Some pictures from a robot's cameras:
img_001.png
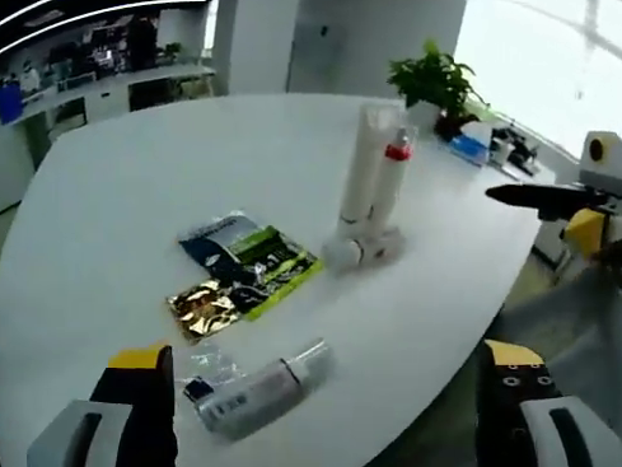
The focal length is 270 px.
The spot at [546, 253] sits 158.7 cm from the camera.
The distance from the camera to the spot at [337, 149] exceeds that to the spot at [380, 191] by 28.2 cm.
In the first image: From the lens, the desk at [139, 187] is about 40.3 cm away.
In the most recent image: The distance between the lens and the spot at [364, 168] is 30.1 cm.
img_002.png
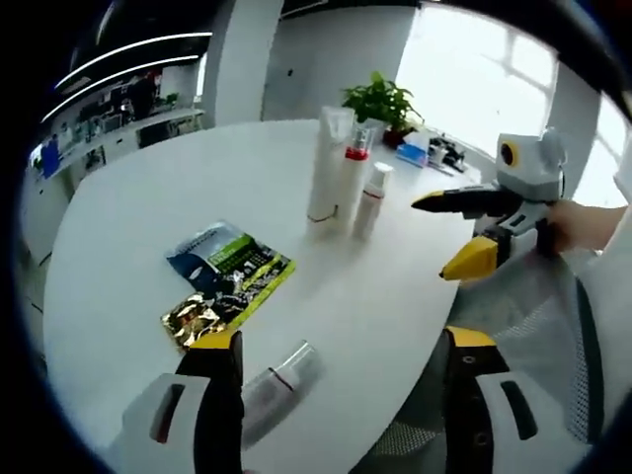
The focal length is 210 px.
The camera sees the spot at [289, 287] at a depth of 23.7 cm.
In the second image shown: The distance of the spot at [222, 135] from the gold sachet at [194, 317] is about 82.3 cm.
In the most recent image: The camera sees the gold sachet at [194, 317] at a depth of 17.4 cm.
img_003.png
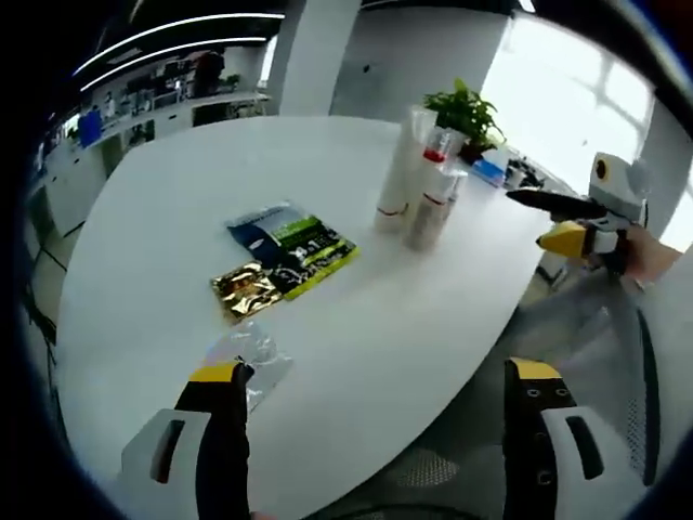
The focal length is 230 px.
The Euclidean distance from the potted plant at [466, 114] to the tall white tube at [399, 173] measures 85.0 cm.
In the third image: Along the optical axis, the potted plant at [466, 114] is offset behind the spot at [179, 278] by 59.0 cm.
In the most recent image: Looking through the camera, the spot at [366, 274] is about 26.9 cm away.
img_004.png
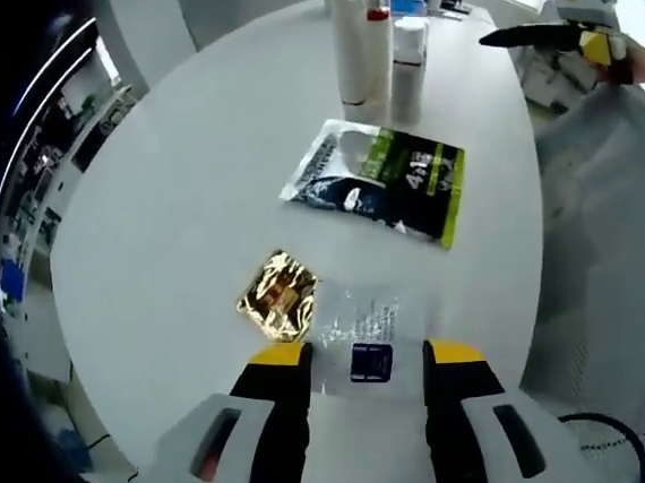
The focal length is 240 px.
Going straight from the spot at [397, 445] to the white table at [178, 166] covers 40.8 cm.
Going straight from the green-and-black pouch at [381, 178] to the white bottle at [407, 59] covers 12.2 cm.
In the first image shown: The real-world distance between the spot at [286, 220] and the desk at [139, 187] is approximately 27.9 cm.
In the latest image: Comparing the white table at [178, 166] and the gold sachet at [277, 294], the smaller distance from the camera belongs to the gold sachet.
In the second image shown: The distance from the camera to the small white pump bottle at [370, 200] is 28.1 cm.
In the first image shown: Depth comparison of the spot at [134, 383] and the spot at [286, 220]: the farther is the spot at [286, 220].
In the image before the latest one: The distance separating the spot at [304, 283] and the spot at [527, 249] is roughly 49.4 cm.
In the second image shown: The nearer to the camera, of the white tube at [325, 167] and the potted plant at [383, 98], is the white tube.
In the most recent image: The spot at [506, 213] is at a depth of 17.5 cm.
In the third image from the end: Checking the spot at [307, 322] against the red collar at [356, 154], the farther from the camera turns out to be the red collar at [356, 154].
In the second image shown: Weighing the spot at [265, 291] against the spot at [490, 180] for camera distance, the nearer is the spot at [265, 291].
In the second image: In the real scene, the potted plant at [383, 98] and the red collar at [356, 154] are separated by 80.8 cm, point to point.
